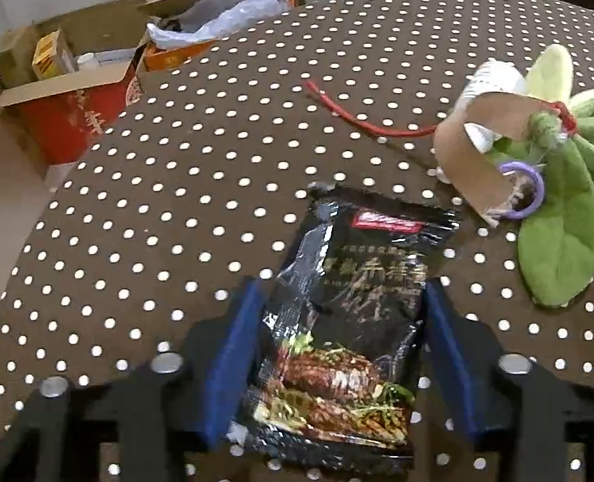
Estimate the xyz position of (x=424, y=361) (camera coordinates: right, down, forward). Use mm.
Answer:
(39, 39, 117)

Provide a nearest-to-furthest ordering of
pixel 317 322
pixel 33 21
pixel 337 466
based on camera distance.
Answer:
pixel 337 466 → pixel 317 322 → pixel 33 21

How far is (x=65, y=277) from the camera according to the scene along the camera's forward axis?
14.0 centimetres

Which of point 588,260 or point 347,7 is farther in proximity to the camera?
point 347,7

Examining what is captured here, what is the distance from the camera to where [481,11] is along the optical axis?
217mm

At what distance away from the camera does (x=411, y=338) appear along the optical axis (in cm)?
11.5

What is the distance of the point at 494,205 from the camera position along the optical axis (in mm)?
129

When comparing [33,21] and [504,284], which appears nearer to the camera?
[504,284]

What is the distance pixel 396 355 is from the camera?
113 millimetres

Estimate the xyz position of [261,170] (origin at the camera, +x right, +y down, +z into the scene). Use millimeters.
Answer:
(-14, -28, 159)

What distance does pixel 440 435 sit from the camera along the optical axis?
0.105 meters

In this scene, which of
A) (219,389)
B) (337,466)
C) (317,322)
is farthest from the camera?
(317,322)

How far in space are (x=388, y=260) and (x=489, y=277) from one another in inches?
1.49

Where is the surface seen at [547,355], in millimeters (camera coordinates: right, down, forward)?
(83, 42, 112)

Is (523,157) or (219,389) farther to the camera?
(523,157)

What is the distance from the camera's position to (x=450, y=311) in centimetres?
9.7

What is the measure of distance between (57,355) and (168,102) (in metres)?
0.130

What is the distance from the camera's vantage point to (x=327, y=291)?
0.126m

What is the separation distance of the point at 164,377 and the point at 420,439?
0.076 metres

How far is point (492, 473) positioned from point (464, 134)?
0.112 m

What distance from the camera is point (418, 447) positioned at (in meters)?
0.104

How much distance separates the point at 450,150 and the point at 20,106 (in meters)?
1.175

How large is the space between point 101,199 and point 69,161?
1186mm
